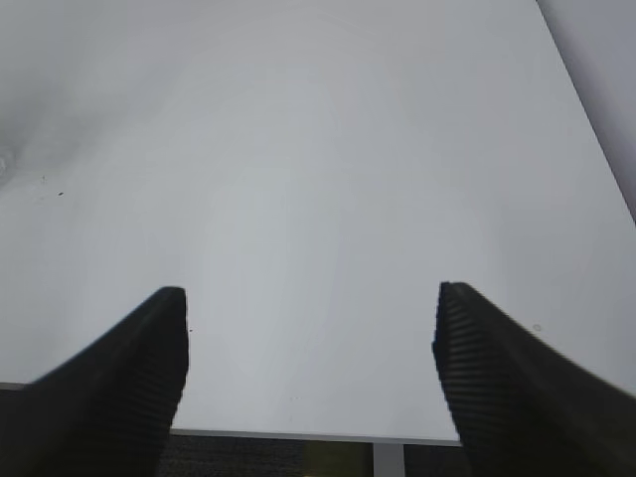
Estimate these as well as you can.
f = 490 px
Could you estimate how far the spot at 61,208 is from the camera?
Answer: 41.2cm
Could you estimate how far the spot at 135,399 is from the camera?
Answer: 8.9cm
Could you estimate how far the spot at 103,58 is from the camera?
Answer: 52.9cm
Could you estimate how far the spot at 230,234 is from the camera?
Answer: 40.9cm
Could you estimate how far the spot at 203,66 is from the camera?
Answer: 53.3cm
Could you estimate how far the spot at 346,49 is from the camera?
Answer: 56.9cm
